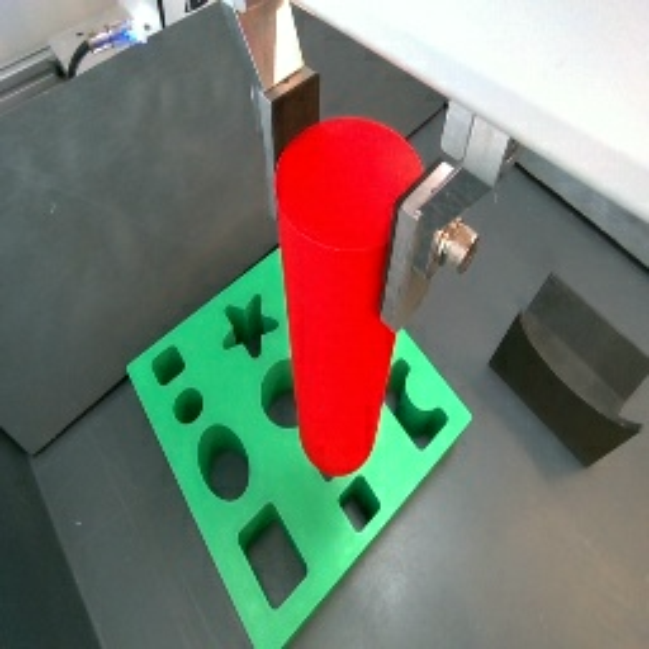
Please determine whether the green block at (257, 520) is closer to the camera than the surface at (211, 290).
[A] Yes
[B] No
A
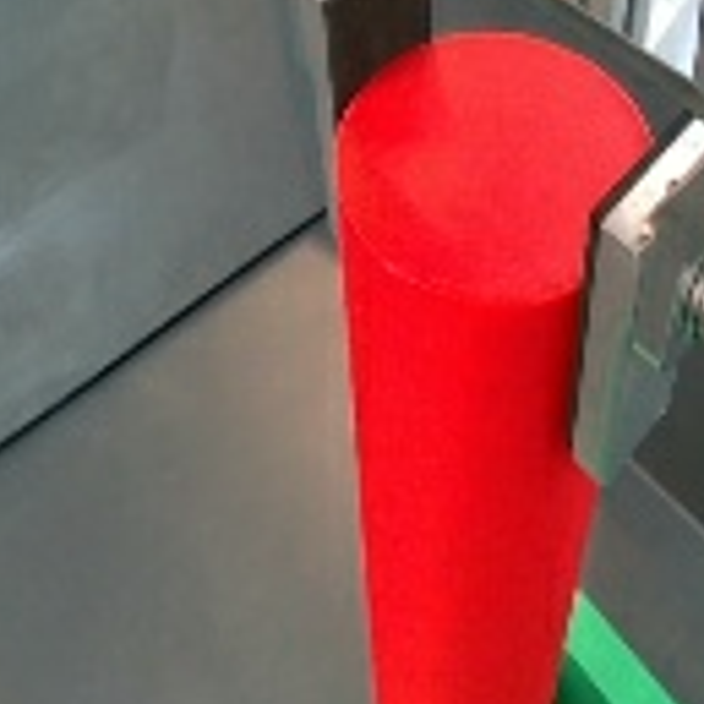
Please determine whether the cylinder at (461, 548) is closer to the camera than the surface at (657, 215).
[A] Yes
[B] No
B
